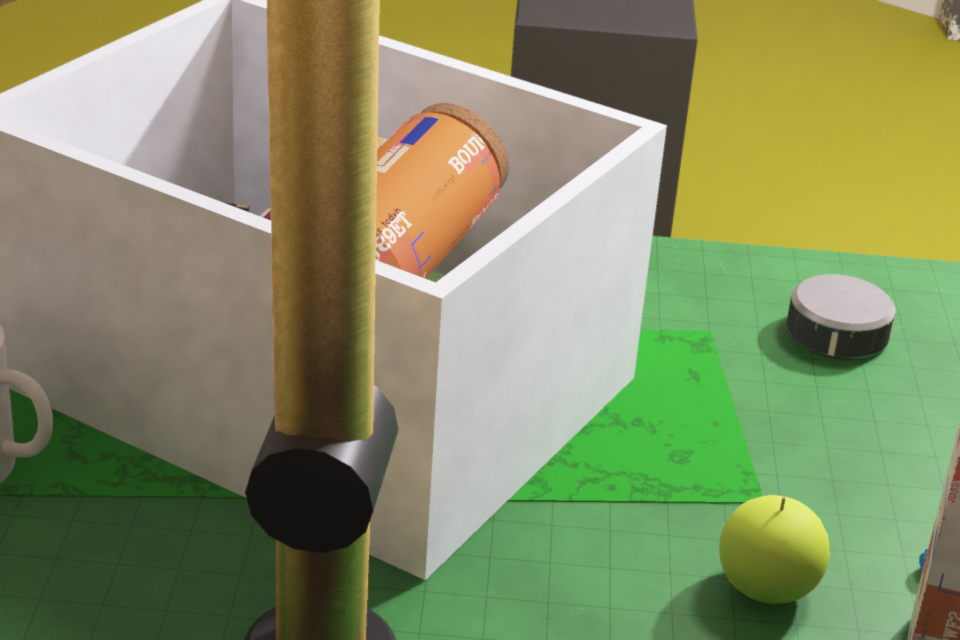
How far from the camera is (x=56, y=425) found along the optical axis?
1.316 metres

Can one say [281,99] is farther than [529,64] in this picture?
No

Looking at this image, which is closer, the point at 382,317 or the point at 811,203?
the point at 382,317

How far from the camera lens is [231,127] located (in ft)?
4.962

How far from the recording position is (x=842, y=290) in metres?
1.486

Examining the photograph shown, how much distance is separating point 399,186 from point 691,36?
1753mm

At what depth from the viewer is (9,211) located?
1261 mm

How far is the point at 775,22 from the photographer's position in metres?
4.307

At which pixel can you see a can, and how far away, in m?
(840, 317), 1.449 m

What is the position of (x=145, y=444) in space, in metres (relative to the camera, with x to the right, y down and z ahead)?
(-0.240, 0.089, 1.293)

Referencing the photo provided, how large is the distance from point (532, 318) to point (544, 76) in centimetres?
172.0

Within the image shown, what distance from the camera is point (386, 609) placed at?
1171 mm

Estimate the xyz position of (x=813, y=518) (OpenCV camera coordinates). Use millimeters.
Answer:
(219, 130, 1180)

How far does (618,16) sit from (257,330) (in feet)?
5.940

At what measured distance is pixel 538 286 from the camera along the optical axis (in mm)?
1197

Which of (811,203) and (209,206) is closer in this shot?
(209,206)

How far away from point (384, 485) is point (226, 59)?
1.515ft

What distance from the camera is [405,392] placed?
1.130 meters
